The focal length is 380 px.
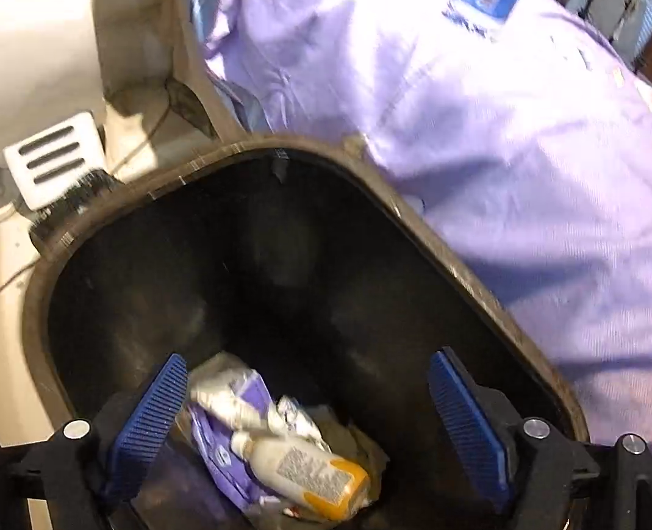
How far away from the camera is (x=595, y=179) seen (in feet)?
0.654

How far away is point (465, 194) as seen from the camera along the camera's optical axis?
0.235 meters

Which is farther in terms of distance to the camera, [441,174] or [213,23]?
[213,23]

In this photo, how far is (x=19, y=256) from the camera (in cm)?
73.7

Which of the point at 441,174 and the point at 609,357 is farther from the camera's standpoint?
the point at 441,174

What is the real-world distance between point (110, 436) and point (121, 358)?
0.667 feet

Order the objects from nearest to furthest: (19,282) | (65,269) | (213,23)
(65,269), (213,23), (19,282)

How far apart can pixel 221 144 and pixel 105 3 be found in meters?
1.165

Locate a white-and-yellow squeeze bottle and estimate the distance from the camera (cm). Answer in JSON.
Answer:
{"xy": [302, 468], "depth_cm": 31.5}

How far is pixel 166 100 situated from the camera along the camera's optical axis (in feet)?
3.613

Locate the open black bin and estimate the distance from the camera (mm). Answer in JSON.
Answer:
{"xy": [457, 270], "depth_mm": 194}

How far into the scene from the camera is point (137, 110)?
1061mm

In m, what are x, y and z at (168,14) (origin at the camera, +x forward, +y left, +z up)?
(0.932, 0.502, 0.806)

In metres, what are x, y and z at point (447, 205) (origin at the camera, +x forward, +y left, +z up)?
(0.246, -0.084, 0.040)

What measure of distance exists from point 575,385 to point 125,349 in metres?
0.310

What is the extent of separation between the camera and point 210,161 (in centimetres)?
20.1

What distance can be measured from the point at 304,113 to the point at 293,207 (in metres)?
0.131

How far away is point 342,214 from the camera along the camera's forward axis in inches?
9.21

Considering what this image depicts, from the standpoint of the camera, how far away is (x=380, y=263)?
0.235 m
